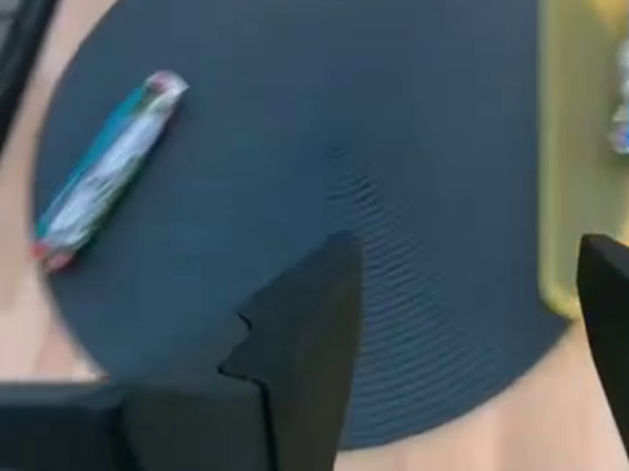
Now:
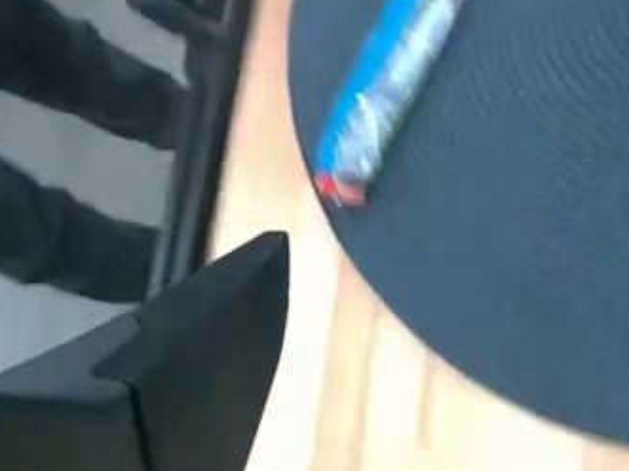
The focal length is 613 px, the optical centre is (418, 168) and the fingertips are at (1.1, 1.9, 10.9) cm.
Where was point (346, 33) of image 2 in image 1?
[81, 139]
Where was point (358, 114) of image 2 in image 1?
[73, 195]
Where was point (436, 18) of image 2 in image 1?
[144, 126]
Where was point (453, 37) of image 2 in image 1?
[158, 143]
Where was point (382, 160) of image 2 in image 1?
[95, 235]
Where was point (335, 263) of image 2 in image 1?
[43, 324]
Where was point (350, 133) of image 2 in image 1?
[65, 210]
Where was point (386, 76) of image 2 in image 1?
[99, 168]
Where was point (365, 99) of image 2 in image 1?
[80, 185]
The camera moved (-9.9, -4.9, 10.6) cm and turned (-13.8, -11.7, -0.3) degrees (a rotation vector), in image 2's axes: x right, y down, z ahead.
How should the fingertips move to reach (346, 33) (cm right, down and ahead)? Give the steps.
In image 1: (81, 139)
Lens distortion: small
Without the rotation = (81, 139) rotated by (13.8, 11.7, 0.3) degrees = (221, -6)
Disparity in x = 221 - 346 = -125 px
Pixels from centre = 221 - 418 = -197 px
Depth = (focal length * move right - pixels from centre * move ahead) / disparity = (613 * (-9.9) - (-197) * 10.6) / (-125) = (-6068.7 - (-2088.2)) / (-125) = -3980.5 / (-125) = 31.8 cm
Right of the camera = (x - centre x) * depth / focal length = (346 - 418) * 31.8 / 613 = -3.7 cm
Down from the camera = (y - centre y) * depth / focal length = (33 - 168) * 31.8 / 613 = -7.0 cm
Offset = (right, down, depth) - fingertips = (-3.7, -7.0, 31.8) - (1.1, 1.9, 10.9) = (-4.8, -8.9, 20.9) cm
Between the fingers? no
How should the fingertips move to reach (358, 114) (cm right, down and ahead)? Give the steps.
In image 1: (73, 195)
Lens distortion: small
Without the rotation = (73, 195) rotated by (13.8, 11.7, 0.3) degrees = (219, 48)
Disparity in x = 219 - 358 = -139 px
Pixels from centre = 219 - 418 = -199 px
Depth = (focal length * move right - pixels from centre * move ahead) / disparity = (613 * (-9.9) - (-199) * 10.6) / (-139) = (-6068.7 - (-2109.4)) / (-139) = -3959.3 / (-139) = 28.5 cm
Right of the camera = (x - centre x) * depth / focal length = (358 - 418) * 28.5 / 613 = -2.8 cm
Down from the camera = (y - centre y) * depth / focal length = (114 - 168) * 28.5 / 613 = -2.5 cm
Offset = (right, down, depth) - fingertips = (-2.8, -2.5, 28.5) - (1.1, 1.9, 10.9) = (-3.9, -4.4, 17.6) cm
Between the fingers? no
